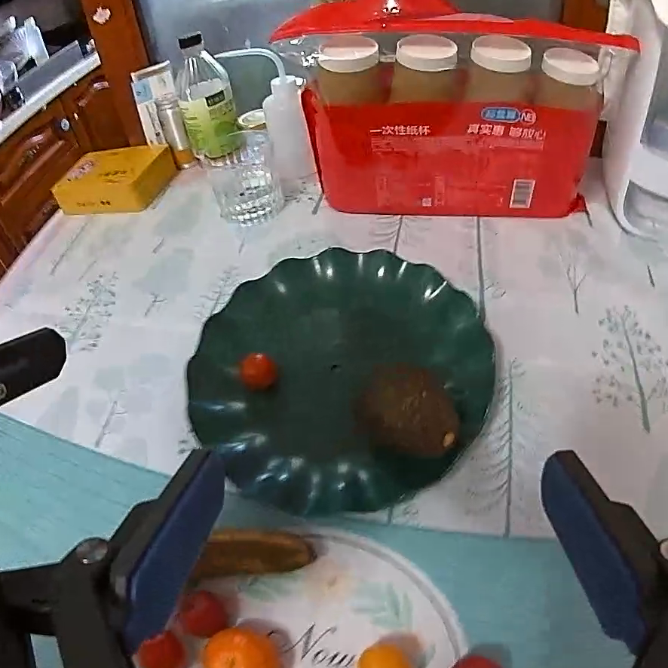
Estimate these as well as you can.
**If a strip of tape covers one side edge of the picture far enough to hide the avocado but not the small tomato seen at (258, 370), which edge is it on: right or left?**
right

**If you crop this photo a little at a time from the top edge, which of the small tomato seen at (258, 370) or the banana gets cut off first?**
the small tomato

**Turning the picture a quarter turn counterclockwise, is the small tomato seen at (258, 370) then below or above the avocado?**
below

